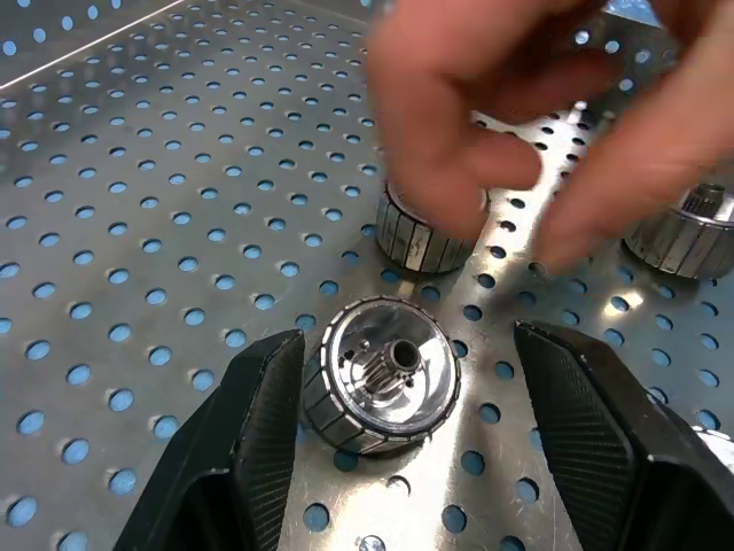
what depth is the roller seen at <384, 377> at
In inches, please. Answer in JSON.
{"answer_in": 4.3}

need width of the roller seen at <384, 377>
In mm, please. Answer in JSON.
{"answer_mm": 36}

